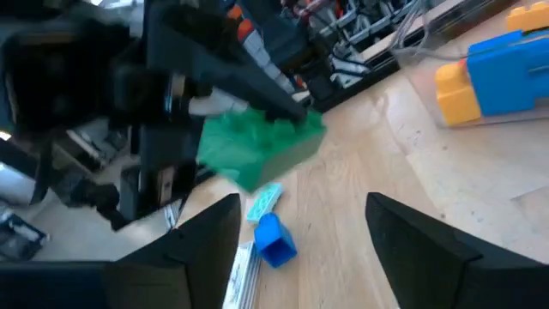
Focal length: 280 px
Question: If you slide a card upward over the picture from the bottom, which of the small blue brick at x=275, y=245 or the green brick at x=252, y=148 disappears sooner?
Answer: The small blue brick

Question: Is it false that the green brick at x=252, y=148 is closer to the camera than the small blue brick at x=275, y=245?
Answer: No

